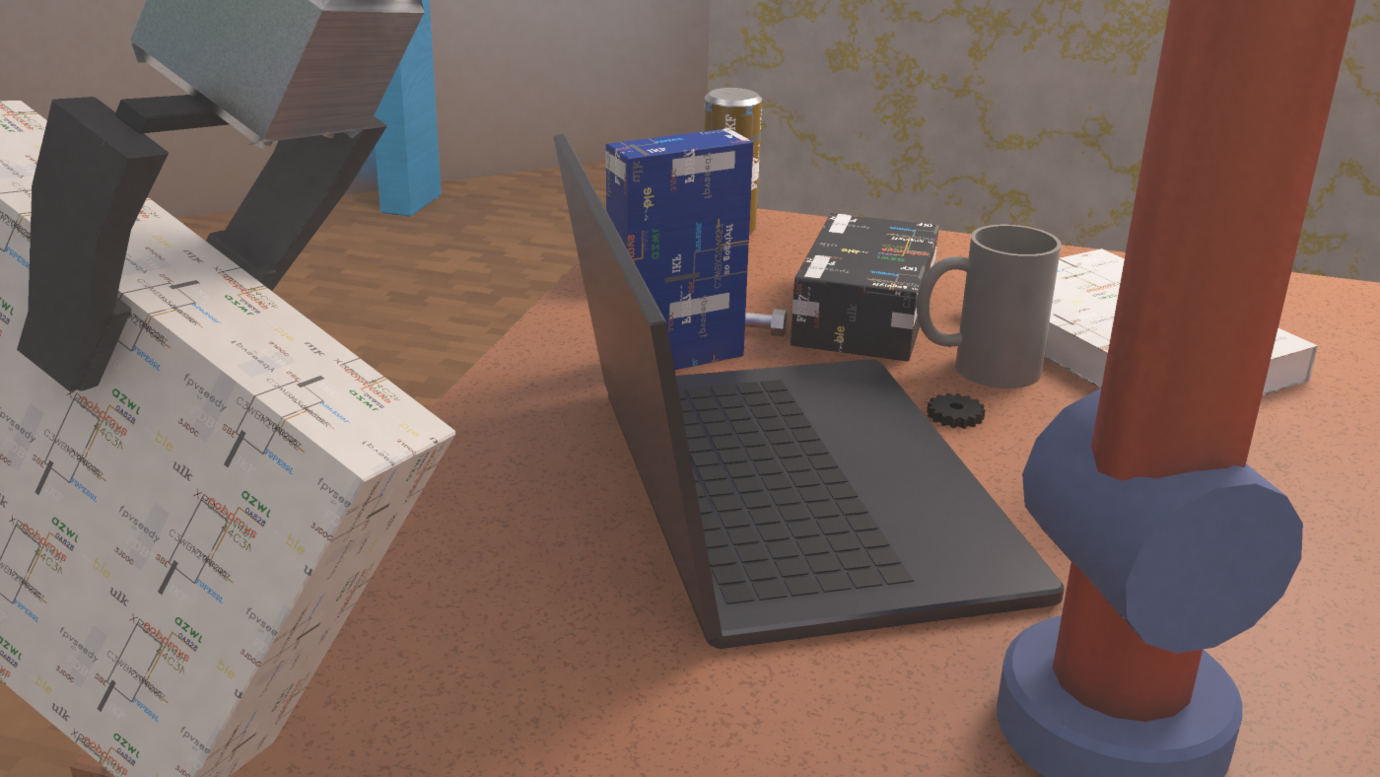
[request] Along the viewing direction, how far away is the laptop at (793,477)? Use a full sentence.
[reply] The camera sees the laptop at (793,477) at a depth of 89.8 cm.
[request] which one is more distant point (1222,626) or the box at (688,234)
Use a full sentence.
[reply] As for point (1222,626) and the box at (688,234), the farther away is the box at (688,234).
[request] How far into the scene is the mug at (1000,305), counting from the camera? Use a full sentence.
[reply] The z-distance from the camera to the mug at (1000,305) is 102.2 cm.
